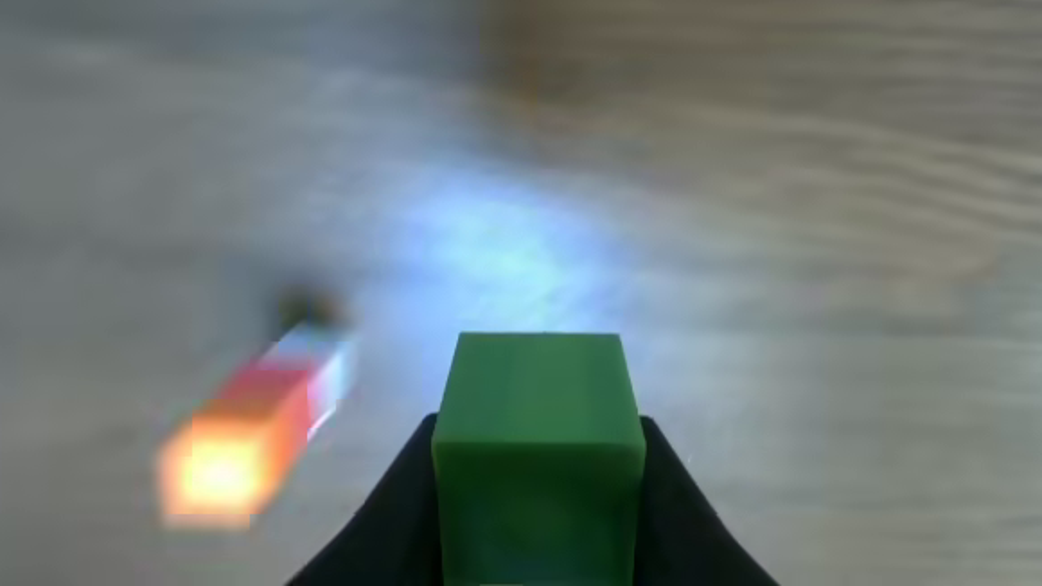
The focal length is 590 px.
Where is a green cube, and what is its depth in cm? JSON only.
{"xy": [539, 441], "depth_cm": 7.7}
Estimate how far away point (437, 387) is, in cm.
25.4
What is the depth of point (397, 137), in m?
0.22
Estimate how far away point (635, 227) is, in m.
0.23
